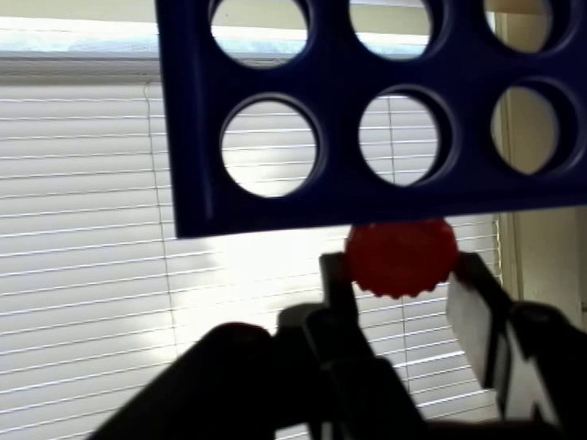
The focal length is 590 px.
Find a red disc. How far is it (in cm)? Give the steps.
Location: (401, 254)
Edge pixels: (347, 263), (457, 255)
Size in the image = √((457 - 347)² + (263 - 255)²) = 110 px
Actual size ≈ 3.0 cm
Depth = focal length · actual size / size in the image = 590 · 3.0 / 110 = 16.1 cm
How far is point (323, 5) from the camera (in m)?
0.149
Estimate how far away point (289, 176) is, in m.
0.775
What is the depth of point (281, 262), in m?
0.776
